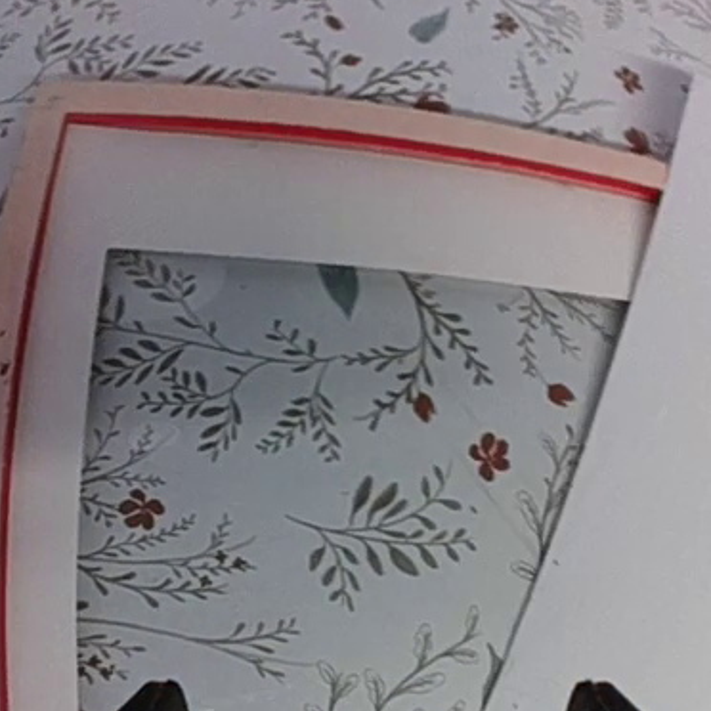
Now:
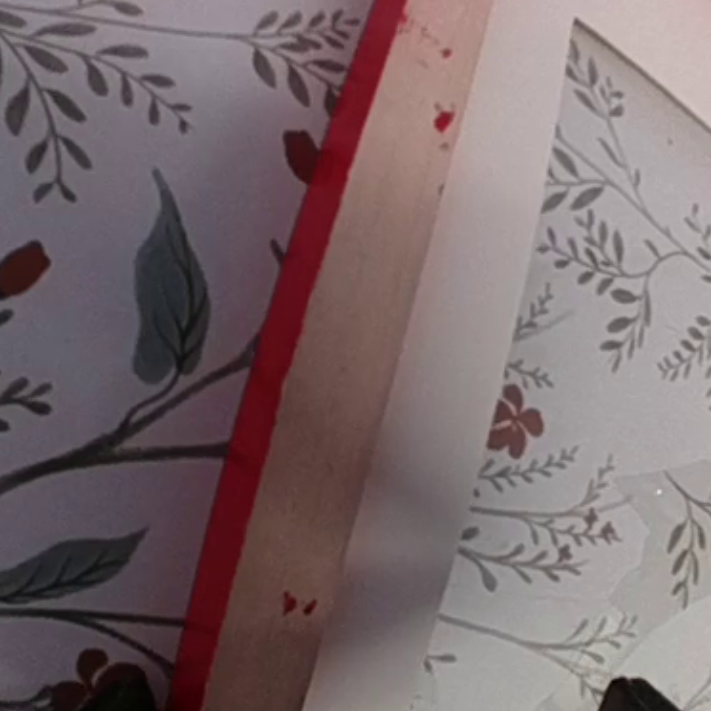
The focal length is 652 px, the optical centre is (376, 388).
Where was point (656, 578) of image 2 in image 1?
[306, 590]
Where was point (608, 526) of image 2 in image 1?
[239, 560]
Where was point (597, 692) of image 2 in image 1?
[276, 674]
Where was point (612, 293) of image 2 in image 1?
[201, 413]
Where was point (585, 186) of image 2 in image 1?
[167, 354]
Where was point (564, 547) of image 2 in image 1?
[204, 577]
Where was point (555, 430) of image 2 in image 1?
[174, 508]
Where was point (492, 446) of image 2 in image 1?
[130, 525]
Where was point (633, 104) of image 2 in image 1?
[204, 277]
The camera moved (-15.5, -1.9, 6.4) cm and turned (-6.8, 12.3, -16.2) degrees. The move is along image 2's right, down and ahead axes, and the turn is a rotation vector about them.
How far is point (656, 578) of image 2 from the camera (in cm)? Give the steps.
Same point in image 1: (306, 590)
Lens distortion: too large to triangulate
Estimated depth ≈ 14.8 cm
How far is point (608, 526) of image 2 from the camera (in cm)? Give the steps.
Same point in image 1: (239, 560)
Lens distortion: too large to triangulate
Estimated depth ≈ 13.9 cm
